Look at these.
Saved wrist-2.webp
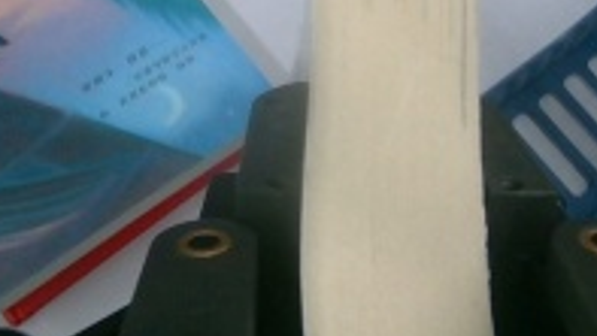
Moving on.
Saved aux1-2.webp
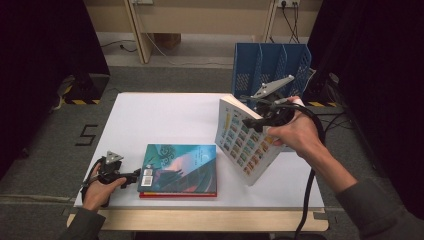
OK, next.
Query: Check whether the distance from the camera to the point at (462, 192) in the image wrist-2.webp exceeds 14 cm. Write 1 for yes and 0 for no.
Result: 0
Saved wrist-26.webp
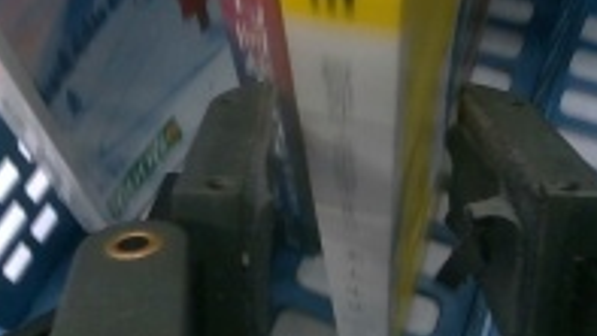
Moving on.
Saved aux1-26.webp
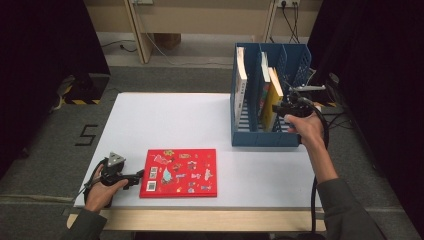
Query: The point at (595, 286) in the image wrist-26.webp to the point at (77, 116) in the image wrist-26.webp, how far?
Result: Approximately 18.4 cm.
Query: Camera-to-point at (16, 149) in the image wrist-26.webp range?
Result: I'd say 22.9 cm.
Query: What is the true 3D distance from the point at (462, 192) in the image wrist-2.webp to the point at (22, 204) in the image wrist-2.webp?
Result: Looks like 27.5 cm.
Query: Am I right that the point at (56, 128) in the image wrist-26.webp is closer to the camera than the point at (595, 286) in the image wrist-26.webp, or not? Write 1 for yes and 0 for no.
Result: 0
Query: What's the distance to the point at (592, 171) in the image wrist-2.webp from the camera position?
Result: 39.2 cm or so.
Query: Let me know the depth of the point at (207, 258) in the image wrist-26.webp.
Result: That's 7.7 cm.
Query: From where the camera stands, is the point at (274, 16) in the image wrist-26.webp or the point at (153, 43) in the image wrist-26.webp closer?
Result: The point at (274, 16) in the image wrist-26.webp is nearer the lens.
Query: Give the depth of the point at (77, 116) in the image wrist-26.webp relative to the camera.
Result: 22.2 cm.
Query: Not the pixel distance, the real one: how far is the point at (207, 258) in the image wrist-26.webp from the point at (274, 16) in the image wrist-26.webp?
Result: Close to 8.1 cm.
